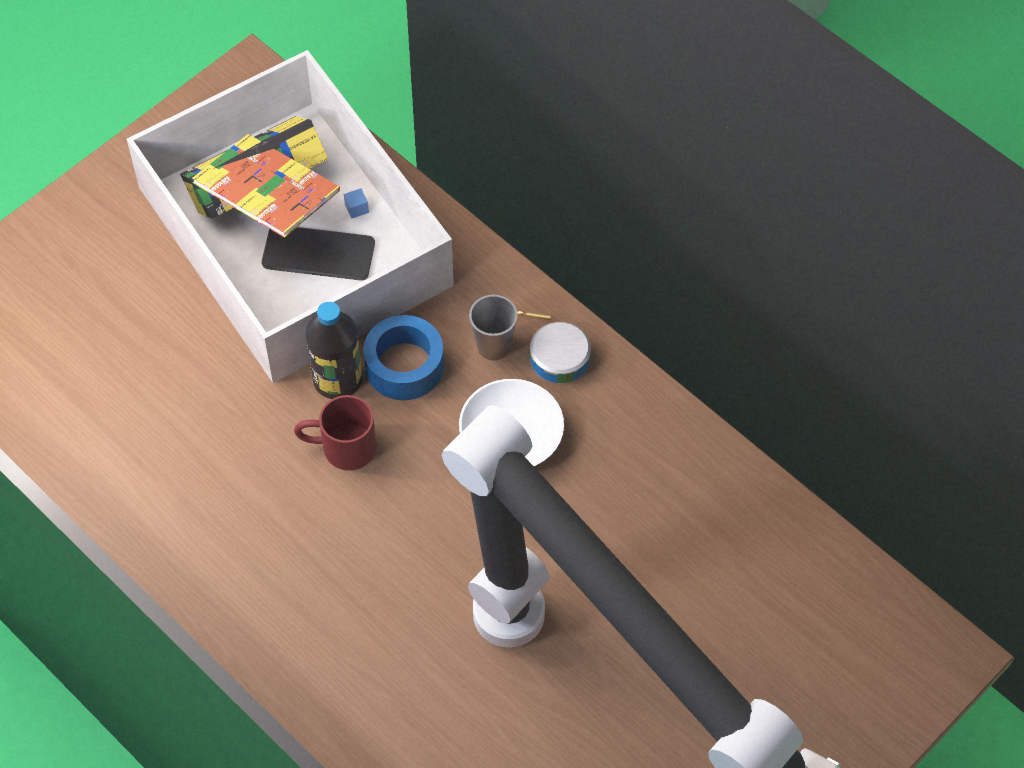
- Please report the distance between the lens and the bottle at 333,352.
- Roughly 9.4 feet.
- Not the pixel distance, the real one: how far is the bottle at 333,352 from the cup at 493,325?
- Roughly 0.9 feet.
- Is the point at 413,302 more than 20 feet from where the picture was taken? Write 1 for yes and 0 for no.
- 0
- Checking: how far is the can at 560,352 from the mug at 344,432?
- Roughly 1.1 feet.
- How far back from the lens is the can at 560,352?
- Roughly 9.7 feet.
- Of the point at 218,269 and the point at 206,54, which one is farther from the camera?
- The point at 206,54.
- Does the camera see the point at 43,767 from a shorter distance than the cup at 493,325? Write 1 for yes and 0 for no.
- 0
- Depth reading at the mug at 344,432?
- Roughly 9.6 feet.
